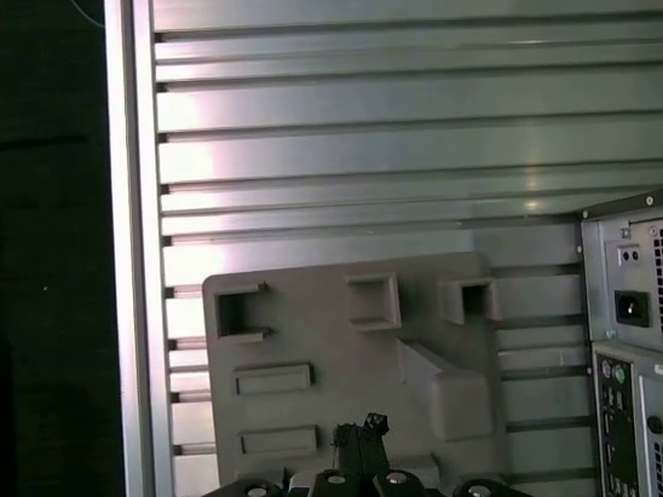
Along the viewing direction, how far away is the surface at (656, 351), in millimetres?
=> 308 mm
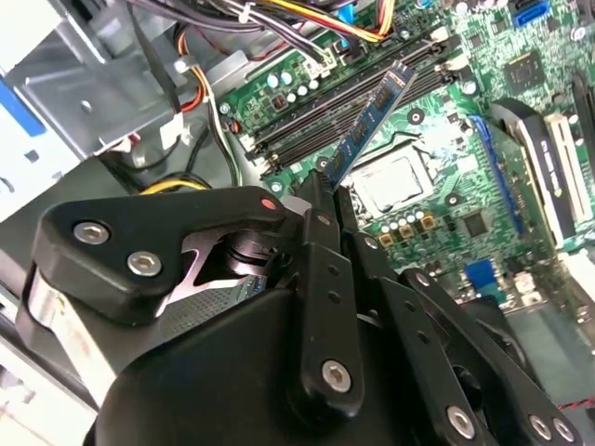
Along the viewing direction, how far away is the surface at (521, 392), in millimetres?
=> 88 mm
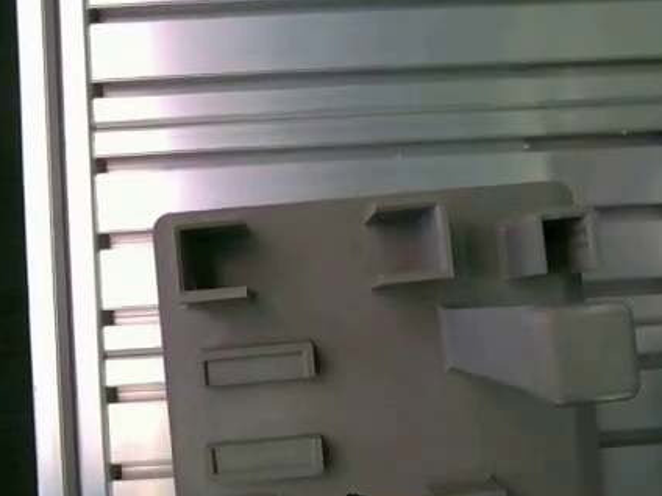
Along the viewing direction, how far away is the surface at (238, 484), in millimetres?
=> 299 mm
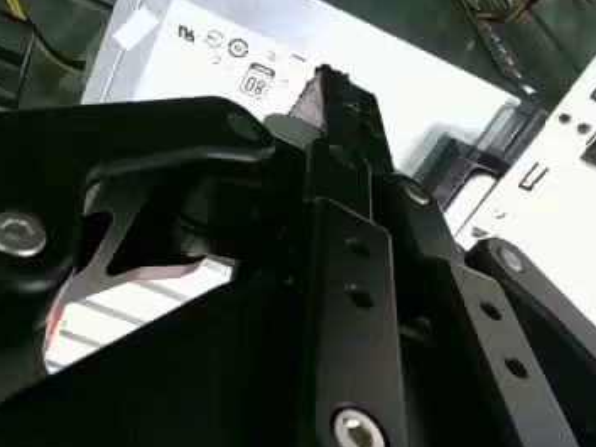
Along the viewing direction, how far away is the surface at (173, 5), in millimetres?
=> 205 mm
